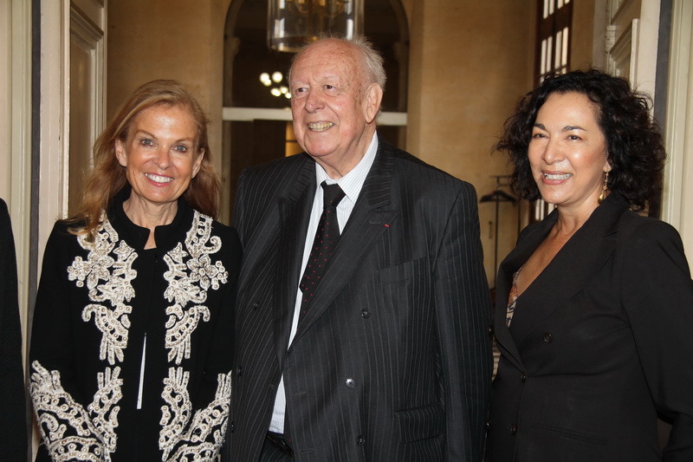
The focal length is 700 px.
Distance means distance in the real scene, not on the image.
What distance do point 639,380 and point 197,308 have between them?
1.42m

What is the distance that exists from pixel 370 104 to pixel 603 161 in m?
0.85

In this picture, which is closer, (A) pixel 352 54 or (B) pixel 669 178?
(A) pixel 352 54

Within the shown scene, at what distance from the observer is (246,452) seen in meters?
2.33

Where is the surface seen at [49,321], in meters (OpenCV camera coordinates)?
(-0.94, 0.29, 2.23)

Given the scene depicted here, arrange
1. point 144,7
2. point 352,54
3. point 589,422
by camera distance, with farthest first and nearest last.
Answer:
point 144,7, point 352,54, point 589,422

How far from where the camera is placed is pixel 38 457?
226 centimetres

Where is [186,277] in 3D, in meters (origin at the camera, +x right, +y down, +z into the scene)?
(-0.55, 0.16, 2.40)

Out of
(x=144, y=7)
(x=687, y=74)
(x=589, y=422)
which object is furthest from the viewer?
(x=144, y=7)

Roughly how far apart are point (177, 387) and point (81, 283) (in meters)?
0.46

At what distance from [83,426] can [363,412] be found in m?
0.89

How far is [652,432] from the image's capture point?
81.7 inches

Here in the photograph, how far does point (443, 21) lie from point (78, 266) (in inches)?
385

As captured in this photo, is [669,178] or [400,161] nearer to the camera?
[400,161]

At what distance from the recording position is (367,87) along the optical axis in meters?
2.61

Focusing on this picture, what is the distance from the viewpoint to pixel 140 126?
2422 mm

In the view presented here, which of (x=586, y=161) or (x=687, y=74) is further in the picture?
(x=687, y=74)

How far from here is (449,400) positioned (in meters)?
2.36

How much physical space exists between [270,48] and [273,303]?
5911 mm

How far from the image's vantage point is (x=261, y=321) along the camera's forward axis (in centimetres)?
241

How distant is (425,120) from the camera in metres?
11.1

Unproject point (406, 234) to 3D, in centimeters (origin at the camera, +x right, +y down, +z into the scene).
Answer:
(20, 1, 239)

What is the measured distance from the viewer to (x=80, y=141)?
162 inches
